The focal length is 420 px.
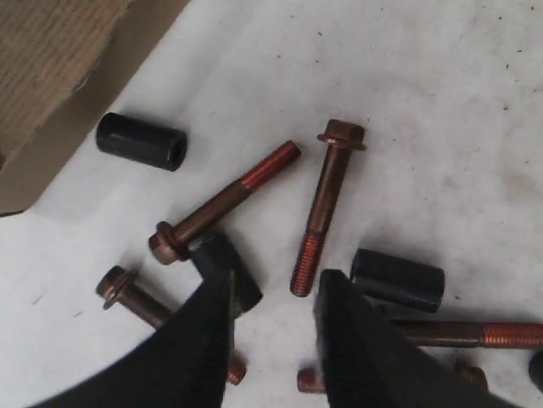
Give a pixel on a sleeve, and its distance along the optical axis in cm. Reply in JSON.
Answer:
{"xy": [221, 263], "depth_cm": 16.6}

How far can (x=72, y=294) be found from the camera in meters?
0.19

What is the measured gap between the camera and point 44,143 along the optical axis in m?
0.16

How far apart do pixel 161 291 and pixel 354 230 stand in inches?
3.45

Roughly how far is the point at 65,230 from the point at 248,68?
108 mm

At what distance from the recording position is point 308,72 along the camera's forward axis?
16.8cm

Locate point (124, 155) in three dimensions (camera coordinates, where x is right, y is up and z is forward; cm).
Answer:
(-6.0, 1.2, 17.2)

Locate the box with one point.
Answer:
[51,76]

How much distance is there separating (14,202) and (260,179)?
0.10m

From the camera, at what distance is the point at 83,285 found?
0.620 feet

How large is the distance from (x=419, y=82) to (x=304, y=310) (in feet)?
0.34

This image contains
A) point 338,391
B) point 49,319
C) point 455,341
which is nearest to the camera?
point 338,391

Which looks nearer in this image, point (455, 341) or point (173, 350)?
point (173, 350)

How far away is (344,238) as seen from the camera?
0.17 meters

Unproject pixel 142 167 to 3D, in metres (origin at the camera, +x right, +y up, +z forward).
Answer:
(-0.055, 0.008, 0.180)

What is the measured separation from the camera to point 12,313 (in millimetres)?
195

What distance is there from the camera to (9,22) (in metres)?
0.18

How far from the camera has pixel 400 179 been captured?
16.7 centimetres

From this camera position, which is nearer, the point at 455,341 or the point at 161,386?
the point at 161,386
